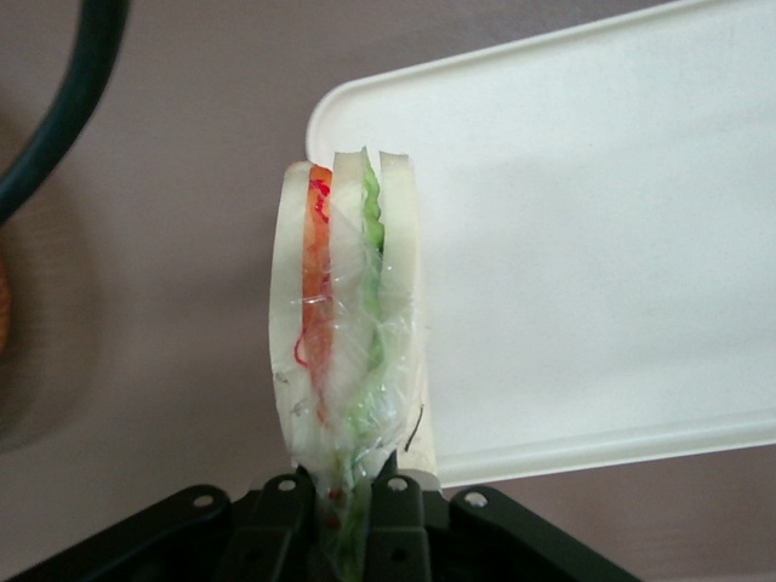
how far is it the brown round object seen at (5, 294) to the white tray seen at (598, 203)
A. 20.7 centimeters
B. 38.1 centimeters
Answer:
B
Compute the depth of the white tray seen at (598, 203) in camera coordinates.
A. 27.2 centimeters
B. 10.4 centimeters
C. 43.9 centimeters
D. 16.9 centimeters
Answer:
A
